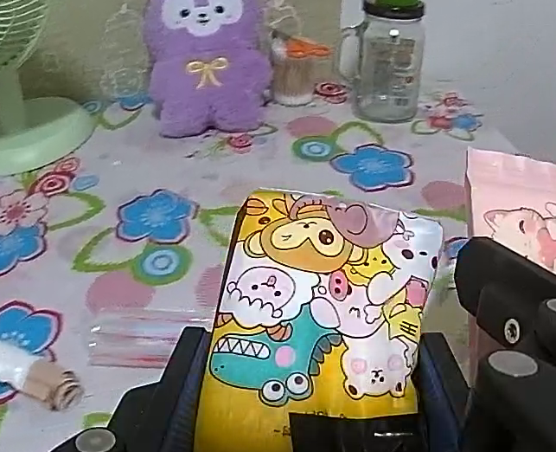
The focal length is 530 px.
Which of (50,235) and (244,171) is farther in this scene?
(244,171)

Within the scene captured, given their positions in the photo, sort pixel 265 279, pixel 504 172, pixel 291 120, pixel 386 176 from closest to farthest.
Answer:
pixel 265 279 → pixel 504 172 → pixel 386 176 → pixel 291 120

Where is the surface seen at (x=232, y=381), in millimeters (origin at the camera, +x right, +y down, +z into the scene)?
(-10, 32, 106)

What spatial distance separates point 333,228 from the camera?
12.8 cm

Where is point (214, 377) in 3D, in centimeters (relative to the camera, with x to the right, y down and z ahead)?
(-1.3, 3.1, 10.6)

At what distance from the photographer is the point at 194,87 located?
0.566m

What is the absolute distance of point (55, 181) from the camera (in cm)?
52.6

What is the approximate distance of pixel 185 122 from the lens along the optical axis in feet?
1.908

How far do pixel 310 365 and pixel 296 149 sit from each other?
471mm

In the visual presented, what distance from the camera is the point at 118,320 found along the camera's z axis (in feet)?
1.211

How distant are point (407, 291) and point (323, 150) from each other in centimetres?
45.6

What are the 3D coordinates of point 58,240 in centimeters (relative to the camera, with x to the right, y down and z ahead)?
(-19.6, 1.4, 44.6)

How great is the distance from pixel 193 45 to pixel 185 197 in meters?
0.184

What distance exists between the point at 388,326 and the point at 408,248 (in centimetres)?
2.1

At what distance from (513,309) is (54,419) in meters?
0.294

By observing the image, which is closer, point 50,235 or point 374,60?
point 50,235

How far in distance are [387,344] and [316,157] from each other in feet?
1.486

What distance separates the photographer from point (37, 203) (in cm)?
49.2

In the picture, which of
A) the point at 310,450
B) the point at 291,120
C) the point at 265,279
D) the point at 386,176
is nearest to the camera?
the point at 310,450

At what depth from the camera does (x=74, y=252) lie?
1.417 ft

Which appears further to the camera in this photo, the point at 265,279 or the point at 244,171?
the point at 244,171

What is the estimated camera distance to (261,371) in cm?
10.7

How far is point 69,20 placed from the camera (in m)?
0.629
